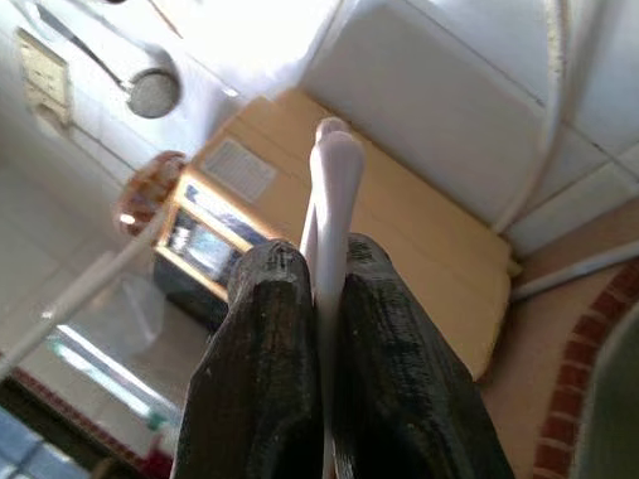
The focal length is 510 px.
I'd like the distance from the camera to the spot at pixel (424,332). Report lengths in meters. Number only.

0.067

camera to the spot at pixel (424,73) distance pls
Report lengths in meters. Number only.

0.419

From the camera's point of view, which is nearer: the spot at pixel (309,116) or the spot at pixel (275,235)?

spot at pixel (275,235)

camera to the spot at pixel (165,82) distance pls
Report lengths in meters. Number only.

0.579

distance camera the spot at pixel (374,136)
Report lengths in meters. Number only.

0.489

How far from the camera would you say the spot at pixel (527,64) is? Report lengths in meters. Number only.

0.371

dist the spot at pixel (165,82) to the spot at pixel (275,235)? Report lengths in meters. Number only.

0.310

